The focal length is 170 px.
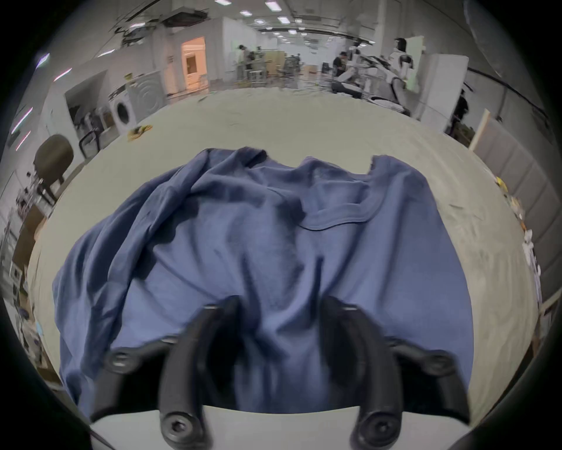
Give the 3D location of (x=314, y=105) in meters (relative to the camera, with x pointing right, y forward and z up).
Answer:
(0.100, 0.407, 0.360)

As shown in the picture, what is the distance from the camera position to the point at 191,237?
0.155 meters

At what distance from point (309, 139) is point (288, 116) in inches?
5.22

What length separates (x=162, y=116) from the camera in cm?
43.2

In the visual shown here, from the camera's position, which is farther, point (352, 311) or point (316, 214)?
point (316, 214)

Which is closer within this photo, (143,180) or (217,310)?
(217,310)

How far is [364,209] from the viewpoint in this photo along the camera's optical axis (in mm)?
162

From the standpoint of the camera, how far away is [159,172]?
0.659 feet

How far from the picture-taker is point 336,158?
0.214m

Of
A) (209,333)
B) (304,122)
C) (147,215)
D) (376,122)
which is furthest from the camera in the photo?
(376,122)

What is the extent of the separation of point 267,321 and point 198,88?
22.018ft

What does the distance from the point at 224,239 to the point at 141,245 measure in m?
0.092

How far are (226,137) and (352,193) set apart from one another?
0.224 m

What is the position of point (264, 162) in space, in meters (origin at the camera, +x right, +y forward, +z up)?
(-0.023, 0.211, 0.084)

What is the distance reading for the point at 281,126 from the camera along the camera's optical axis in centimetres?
27.9

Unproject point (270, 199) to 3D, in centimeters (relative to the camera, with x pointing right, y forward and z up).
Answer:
(-1.0, 15.7, 2.5)

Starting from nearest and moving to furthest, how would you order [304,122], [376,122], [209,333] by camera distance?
[209,333]
[304,122]
[376,122]

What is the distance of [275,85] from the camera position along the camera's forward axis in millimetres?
3608

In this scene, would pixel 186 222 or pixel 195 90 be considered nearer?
pixel 186 222

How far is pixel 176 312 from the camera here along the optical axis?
0.319 ft

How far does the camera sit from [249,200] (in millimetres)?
166

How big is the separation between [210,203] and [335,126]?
0.287 meters

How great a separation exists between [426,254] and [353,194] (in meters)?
0.094
